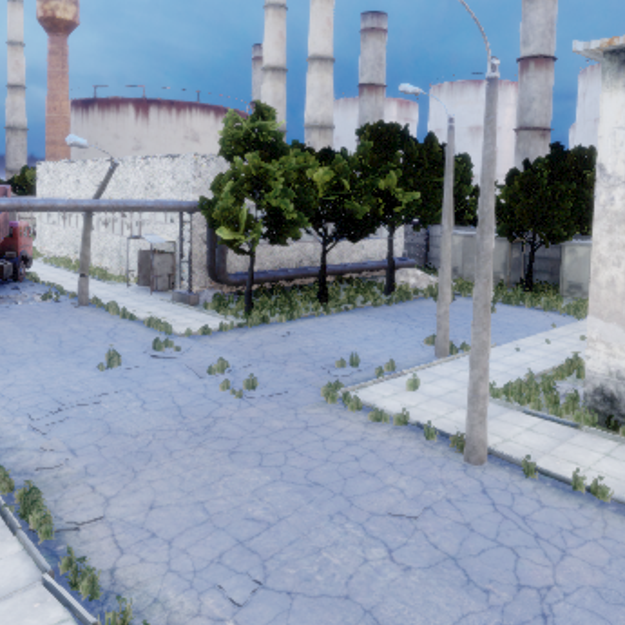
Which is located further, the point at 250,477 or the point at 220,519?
the point at 250,477

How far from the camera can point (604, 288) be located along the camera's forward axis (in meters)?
14.9

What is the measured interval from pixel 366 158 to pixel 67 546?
78.9ft

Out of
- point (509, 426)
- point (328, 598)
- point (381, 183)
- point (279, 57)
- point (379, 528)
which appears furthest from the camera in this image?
point (279, 57)

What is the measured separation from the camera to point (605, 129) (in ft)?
46.5

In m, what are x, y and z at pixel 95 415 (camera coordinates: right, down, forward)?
(-5.61, 2.54, 16.03)

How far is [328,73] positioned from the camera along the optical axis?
1994 inches

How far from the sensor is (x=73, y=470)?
43.0 feet

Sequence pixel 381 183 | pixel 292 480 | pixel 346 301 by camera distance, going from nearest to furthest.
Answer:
pixel 292 480
pixel 381 183
pixel 346 301

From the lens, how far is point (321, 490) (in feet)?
40.4

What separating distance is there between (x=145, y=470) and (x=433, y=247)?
37.3m

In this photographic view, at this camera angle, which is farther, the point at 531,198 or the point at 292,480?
the point at 531,198

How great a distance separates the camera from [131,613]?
861 cm

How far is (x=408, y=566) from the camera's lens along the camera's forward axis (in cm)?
995

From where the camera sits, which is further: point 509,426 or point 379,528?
point 509,426

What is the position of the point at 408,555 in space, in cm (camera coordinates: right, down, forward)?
(163, 394, 1022)

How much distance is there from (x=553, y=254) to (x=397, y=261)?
35.5 feet

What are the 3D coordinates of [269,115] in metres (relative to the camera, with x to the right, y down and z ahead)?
(-2.02, -9.36, 26.34)

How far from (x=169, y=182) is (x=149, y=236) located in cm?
336

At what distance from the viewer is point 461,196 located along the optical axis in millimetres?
49425

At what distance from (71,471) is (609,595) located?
33.8ft

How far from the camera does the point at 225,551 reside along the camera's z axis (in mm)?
10353

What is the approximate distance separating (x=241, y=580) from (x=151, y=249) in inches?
1012
